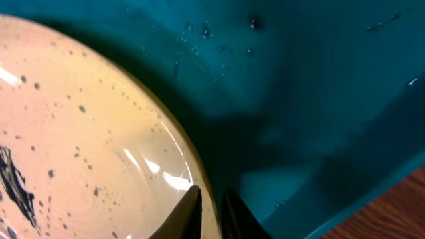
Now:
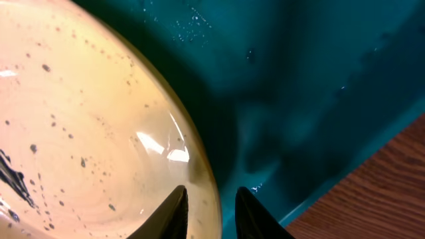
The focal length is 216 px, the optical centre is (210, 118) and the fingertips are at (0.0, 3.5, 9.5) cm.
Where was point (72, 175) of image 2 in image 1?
[82, 201]
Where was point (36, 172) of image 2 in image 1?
[47, 194]
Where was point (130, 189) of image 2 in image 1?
[136, 220]
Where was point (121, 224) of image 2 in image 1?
out of view
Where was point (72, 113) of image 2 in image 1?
[97, 148]
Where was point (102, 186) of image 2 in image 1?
[109, 215]
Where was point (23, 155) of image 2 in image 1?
[39, 178]
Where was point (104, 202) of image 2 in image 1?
[108, 229]
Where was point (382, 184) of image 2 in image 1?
[360, 236]
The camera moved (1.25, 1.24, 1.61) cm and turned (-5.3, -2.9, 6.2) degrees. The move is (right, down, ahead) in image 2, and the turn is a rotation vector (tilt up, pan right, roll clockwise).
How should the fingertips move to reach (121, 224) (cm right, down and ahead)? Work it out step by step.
Same point in image 1: out of view, so can't triangulate
Depth ≈ 11.9 cm
Right of the camera = (x - centre x) · depth / focal length = (121 - 210) · 11.9 / 216 = -4.9 cm
Down from the camera = (y - centre y) · depth / focal length = (224 - 118) · 11.9 / 216 = 5.8 cm
Offset = (right, down, depth) - fingertips = (-4.9, 5.8, 11.9) - (0.0, 3.5, 9.5) = (-4.9, 2.3, 2.4) cm
Would closing now pinch that exact spot? no
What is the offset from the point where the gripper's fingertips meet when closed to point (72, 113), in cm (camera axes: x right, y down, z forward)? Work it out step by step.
Same point in image 1: (97, 148)
Lens distortion: small
With the camera's turn undone = (97, 148) rotated by (5.3, 2.9, -6.2) degrees = (114, 138)
Disparity in x = 114 - 72 = 42 px
Pixels from centre = 114 - 210 = -96 px
Depth = (focal length · move right - pixels from centre · move ahead) / disparity = (216 · 1.25 - (-96) · 1.61) / 42 = (270 - (-154.56)) / 42 = 424.56 / 42 = 10.1 cm
Right of the camera = (x - centre x) · depth / focal length = (72 - 210) · 10.1 / 216 = -6.5 cm
Down from the camera = (y - centre y) · depth / focal length = (113 - 118) · 10.1 / 216 = -0.2 cm
Offset = (right, down, depth) - fingertips = (-6.5, -0.2, 10.1) - (0.0, 3.5, 9.5) = (-6.5, -3.7, 0.6) cm
Would closing now pinch that exact spot? no
